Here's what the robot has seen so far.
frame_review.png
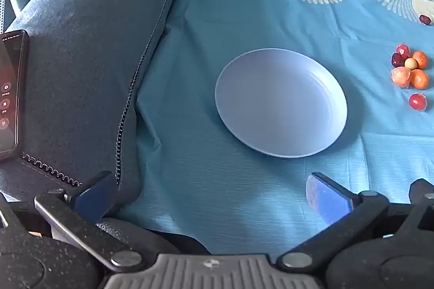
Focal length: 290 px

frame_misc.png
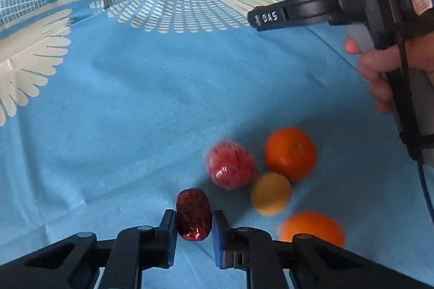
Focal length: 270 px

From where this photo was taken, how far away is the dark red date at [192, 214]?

13.9 cm.

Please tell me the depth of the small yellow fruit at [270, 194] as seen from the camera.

16.4 cm.

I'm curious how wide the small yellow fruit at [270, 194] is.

2.8 cm.

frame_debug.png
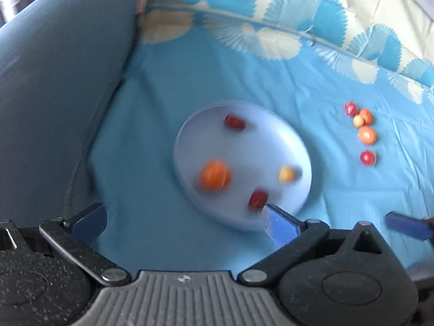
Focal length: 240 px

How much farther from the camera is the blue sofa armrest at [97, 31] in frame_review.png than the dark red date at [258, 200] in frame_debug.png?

5.1 cm.

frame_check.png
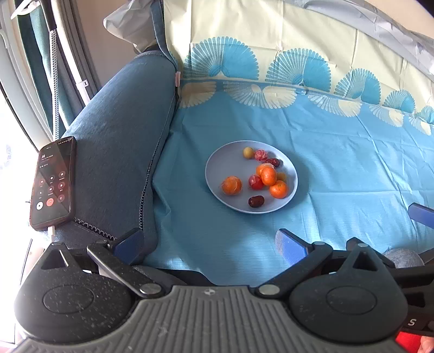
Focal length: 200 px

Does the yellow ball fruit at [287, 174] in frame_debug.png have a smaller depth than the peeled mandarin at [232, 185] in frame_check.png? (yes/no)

Yes.

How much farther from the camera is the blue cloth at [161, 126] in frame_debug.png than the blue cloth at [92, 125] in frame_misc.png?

15.2 cm.

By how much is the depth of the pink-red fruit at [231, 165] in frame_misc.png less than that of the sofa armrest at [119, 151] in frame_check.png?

15.5 cm.

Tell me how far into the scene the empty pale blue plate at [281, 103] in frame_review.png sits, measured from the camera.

43.5 cm.

